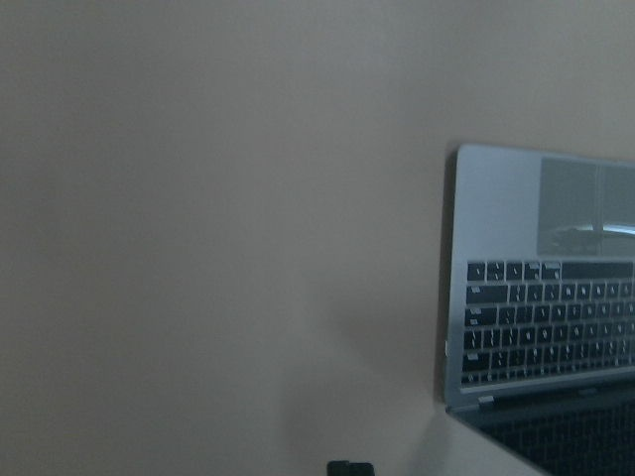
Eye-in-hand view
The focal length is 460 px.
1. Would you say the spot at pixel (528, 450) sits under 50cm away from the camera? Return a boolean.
True
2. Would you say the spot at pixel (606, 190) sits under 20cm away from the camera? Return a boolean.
False
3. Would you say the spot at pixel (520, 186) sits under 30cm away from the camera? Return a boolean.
False
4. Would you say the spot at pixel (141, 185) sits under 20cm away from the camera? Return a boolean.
False
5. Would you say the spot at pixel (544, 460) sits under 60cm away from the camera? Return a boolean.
True
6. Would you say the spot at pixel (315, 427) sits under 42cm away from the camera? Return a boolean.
True
